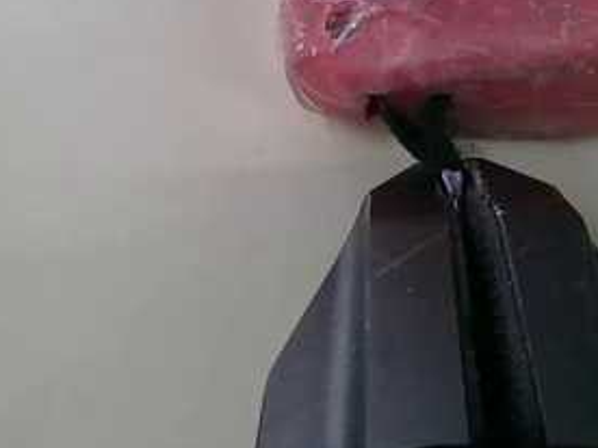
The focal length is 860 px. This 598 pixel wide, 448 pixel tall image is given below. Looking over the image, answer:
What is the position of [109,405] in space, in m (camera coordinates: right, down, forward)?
(-0.019, 0.018, 0.089)

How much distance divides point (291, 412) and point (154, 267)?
3.3cm

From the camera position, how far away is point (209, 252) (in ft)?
0.31

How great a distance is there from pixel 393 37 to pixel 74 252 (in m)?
0.04

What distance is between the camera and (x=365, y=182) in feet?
0.31

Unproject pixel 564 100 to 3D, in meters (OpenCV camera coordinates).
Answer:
(0.030, -0.014, 0.094)

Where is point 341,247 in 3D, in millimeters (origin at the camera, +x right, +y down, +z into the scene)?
(5, 2, 93)

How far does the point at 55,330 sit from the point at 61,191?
0.054 feet

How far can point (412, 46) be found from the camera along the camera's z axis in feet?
0.30

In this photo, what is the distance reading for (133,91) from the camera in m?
0.11

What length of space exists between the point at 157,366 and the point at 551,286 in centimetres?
4.1

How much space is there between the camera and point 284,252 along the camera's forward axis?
9.4 centimetres

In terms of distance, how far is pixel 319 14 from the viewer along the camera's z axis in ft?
0.31

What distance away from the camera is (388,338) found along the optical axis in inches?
2.68

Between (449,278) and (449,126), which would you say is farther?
(449,126)

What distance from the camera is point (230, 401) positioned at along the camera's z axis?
88 millimetres

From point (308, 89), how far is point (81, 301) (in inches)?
1.32

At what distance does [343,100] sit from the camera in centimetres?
9.4
